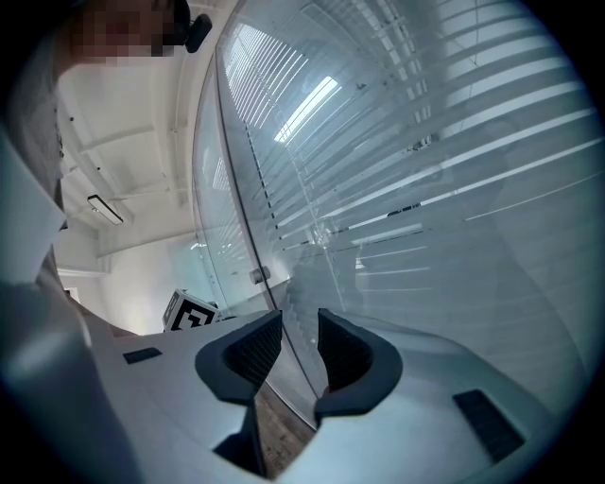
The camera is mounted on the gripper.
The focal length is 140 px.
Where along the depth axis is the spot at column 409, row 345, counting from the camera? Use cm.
11.8
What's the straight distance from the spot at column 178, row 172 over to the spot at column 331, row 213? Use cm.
197.1
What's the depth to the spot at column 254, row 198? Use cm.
29.8
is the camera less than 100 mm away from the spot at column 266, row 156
no
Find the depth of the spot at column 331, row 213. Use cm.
16.8
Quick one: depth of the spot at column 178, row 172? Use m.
1.258
